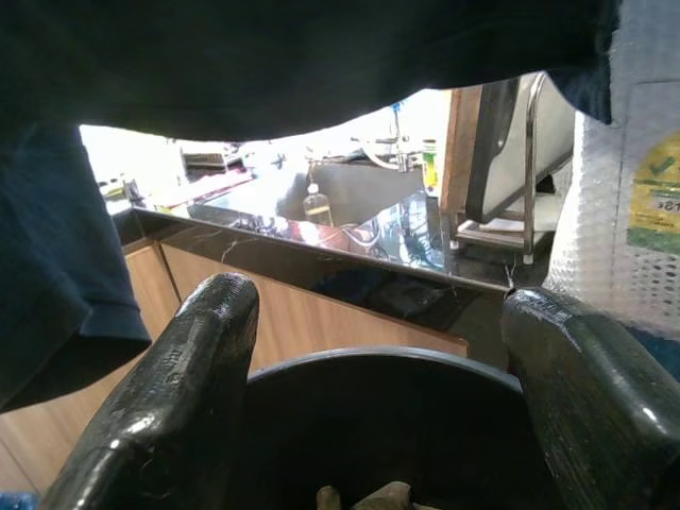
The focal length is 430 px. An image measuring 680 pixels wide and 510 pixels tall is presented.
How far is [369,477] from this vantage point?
335mm

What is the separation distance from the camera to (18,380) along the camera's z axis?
0.691 feet

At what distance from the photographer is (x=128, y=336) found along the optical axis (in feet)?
0.89

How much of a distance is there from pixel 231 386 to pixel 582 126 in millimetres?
295

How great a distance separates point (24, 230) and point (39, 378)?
0.08 metres

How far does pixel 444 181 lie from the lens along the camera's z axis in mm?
512

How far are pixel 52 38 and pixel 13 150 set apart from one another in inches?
2.47

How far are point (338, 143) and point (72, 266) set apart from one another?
1.12 m

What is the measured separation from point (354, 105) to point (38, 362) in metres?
0.20

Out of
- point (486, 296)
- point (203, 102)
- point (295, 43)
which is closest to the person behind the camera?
point (295, 43)

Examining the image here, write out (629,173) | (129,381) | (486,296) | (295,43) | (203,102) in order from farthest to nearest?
(486,296)
(629,173)
(203,102)
(295,43)
(129,381)

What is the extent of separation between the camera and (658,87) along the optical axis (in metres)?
0.23

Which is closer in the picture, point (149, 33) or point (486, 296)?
point (149, 33)

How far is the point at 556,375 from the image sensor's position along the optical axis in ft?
0.25

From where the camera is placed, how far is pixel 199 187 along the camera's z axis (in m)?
1.28

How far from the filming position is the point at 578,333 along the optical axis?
7.3 centimetres

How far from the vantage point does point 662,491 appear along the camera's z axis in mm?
58

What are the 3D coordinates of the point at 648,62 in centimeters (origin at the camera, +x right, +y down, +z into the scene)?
(16.3, -10.4, 22.8)

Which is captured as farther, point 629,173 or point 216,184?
point 216,184

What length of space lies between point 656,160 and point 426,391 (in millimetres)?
198

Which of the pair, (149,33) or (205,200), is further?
(205,200)

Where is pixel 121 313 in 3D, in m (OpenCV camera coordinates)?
(-0.138, 0.036, 0.266)

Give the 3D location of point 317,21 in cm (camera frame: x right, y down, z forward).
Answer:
(-1.1, -9.3, 16.9)
